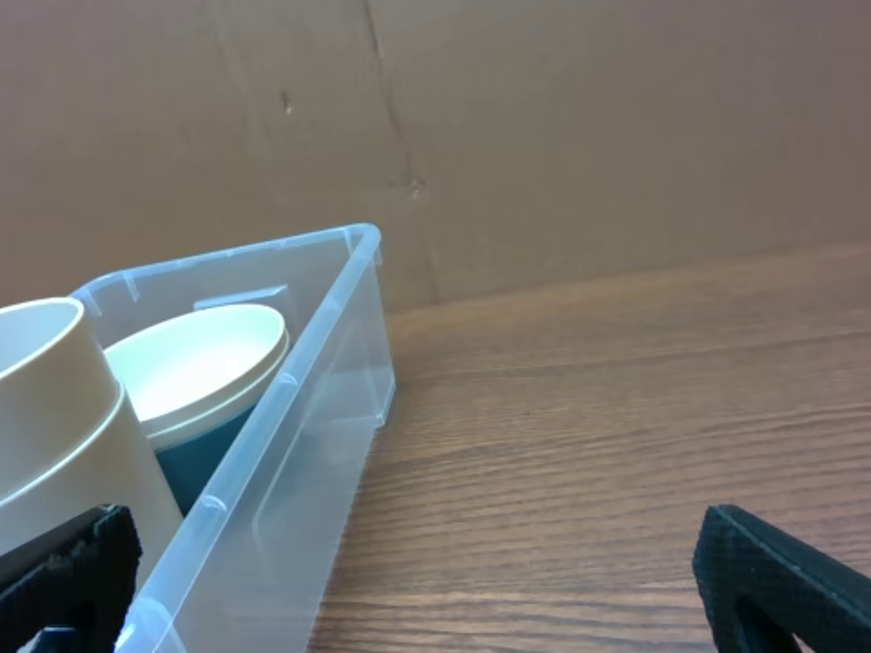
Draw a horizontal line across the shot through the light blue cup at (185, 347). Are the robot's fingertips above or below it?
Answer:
below
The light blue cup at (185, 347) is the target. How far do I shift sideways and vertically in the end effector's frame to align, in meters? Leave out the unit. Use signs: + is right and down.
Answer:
-0.190, 0.152
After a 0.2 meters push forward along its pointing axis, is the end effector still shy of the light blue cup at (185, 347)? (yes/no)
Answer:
yes
